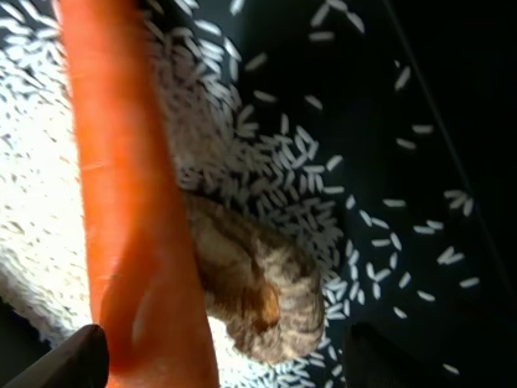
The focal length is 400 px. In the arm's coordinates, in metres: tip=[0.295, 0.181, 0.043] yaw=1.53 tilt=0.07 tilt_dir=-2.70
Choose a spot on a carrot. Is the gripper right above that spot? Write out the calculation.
Carrot: at (146, 295)
Spot straight below the gripper: (228, 261)
Error right in the picture ≈ -0.020 m
Error up in the picture ≈ 0.005 m, after correcting for the viewing angle (in raw pixels, the point is below the landing spot)
Picture right, in the arm's axes = (cos(yaw), sin(yaw)) = (cos(1.53), sin(1.53)) = (0.041, 0.999)
Picture up, in the arm's axes = (-sin(yaw), cos(yaw)) = (-0.999, 0.041)
Move = error right * picture right + error up * picture up = -0.020 * (0.041, 0.999) + 0.005 * (-0.999, 0.041) = (-0.006, -0.020) m
Target = tip + move = (0.295, 0.181) + (-0.006, -0.020) = (0.289, 0.161) m
Distance to move = sqrt((-0.006)^2 + (-0.020)^2) = 0.021 m
Lined up (within 0.02 m)? 0.021 >= 0.02, so no
